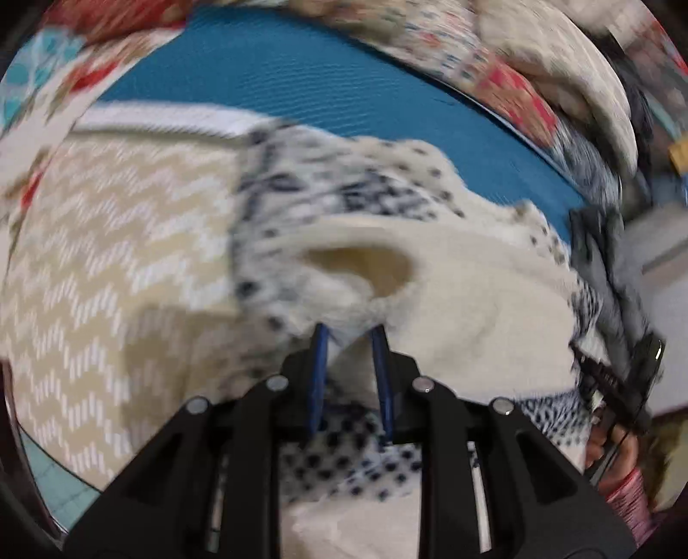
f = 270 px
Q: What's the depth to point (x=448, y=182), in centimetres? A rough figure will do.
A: about 24 centimetres
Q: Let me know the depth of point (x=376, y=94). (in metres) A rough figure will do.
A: about 0.33 metres
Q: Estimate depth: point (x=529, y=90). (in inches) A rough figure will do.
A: about 15 inches
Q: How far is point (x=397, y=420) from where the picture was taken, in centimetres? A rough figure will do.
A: about 7 centimetres
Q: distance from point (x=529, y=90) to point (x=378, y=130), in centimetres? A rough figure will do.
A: about 45 centimetres
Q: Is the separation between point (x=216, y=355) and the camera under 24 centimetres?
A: yes
